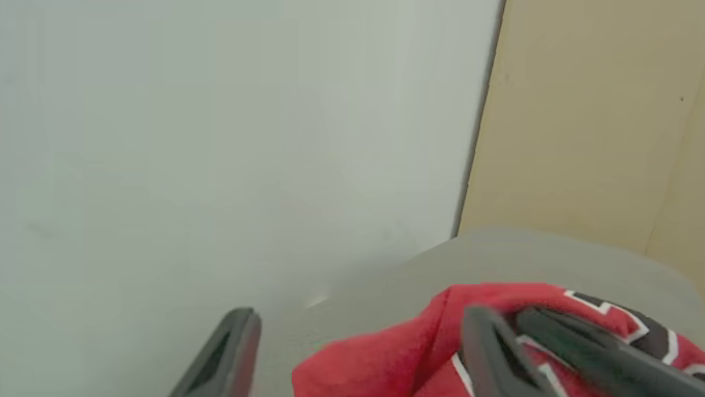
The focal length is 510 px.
Q: distance the spot at (500, 93) and the spot at (390, 32)
Answer in centimeters. Roughly is fine. Number only.
A: 51
Q: Am I right that the spot at (500, 93) is closer to the camera than the spot at (88, 366), or not?
A: no
Q: In this picture, how far from the camera is the spot at (4, 330)? Answer in centimeters. Roughly is fine. Number only.
A: 53
Q: How far is the spot at (390, 32) from where the picture was taken? Answer in centimeters. Roughly is fine. Number only.
A: 106
Q: Along the optical axis, what's the offset from the spot at (52, 4) to the spot at (569, 46)? Answer in centimeters. Roughly is fine. Number only.
A: 82
Q: What's the depth of the spot at (55, 126) in this frame? Answer in centimeters. Roughly is fine. Number only.
A: 55
